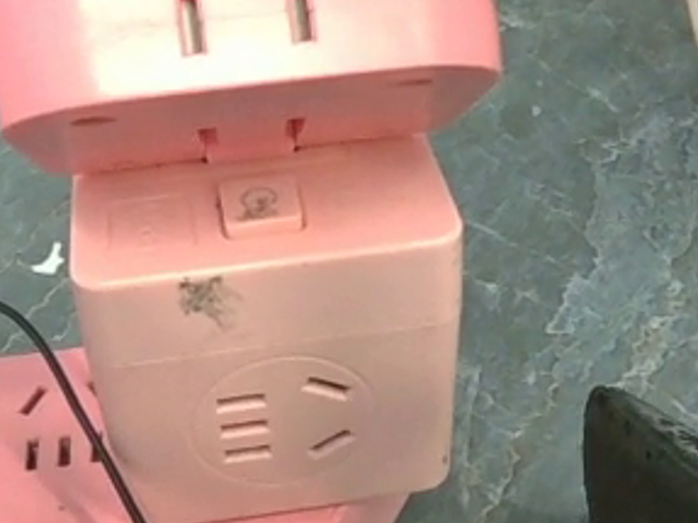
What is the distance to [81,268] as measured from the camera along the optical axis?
15.0cm

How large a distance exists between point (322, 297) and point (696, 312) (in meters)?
0.142

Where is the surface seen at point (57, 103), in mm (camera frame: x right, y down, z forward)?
(-34, -18, 119)

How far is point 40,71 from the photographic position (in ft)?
0.394

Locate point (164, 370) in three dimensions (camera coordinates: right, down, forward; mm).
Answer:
(-28, 17, 159)

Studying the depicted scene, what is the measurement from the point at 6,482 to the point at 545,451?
119 millimetres

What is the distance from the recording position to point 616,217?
284 mm

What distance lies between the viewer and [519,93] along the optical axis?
31.3cm

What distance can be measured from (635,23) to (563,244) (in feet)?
0.309

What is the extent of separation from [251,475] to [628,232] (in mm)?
143

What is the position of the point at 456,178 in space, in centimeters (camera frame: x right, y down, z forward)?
(2.9, -2.2, 29.2)

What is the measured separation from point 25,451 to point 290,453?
0.058 meters

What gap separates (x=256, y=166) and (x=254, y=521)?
6.8cm

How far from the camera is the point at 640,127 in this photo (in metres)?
0.304

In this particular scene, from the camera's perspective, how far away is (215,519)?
0.605ft

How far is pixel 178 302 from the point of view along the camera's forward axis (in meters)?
0.151

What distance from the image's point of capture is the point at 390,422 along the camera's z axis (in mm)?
176

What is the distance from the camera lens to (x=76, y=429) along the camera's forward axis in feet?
0.665
